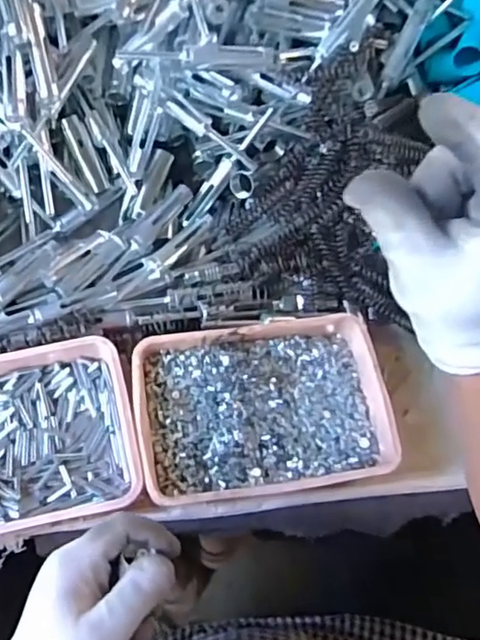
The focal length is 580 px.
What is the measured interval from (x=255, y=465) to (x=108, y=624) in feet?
0.622

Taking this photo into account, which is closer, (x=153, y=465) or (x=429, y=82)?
(x=153, y=465)

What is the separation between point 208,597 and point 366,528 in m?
0.547

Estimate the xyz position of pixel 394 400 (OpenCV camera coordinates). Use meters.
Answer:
(0.136, 0.073, 0.538)

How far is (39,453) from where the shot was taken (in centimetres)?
45.8

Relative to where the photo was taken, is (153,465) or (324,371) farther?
(324,371)

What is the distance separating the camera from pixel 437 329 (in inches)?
12.33

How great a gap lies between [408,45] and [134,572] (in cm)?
50.0

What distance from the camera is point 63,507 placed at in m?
0.442

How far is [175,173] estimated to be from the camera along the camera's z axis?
569mm

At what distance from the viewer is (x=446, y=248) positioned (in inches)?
11.09

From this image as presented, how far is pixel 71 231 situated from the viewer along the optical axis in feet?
1.773

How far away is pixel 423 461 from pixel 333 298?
163 mm

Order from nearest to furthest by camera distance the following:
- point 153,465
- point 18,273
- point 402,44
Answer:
point 153,465, point 18,273, point 402,44

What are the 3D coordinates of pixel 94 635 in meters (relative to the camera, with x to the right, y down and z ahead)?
(-0.078, 0.169, 0.299)

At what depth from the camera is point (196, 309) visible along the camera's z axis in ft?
1.654

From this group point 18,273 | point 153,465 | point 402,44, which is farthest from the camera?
point 402,44

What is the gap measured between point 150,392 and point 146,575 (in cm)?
18.3

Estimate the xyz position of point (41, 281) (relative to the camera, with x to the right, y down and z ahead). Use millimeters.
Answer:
(-177, -34, 504)

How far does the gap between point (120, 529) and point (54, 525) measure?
0.432 feet

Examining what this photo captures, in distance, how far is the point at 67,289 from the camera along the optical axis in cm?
50.2

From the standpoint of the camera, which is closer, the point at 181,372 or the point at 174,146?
the point at 181,372

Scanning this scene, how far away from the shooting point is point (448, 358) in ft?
1.057
